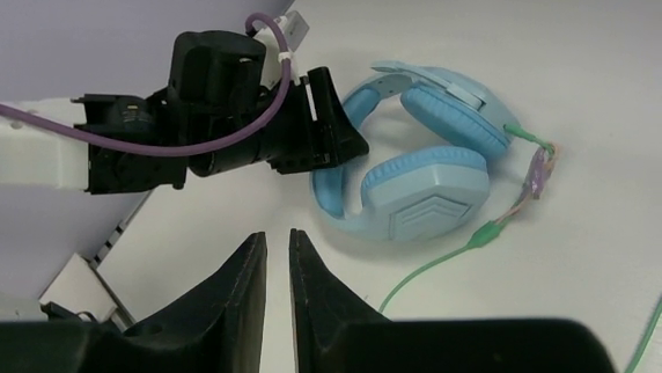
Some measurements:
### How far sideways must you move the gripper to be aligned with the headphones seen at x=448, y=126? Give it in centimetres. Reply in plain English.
To be in line with the headphones seen at x=448, y=126, the fingertips should slide 13.9 cm to the right.

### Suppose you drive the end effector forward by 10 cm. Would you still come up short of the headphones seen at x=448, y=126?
Yes.

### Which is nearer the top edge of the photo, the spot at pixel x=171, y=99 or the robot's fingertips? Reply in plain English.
The spot at pixel x=171, y=99 is closer to the top edge than the robot's fingertips.

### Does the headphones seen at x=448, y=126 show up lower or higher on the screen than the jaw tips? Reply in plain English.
In the picture, the headphones seen at x=448, y=126 appears higher than the jaw tips.

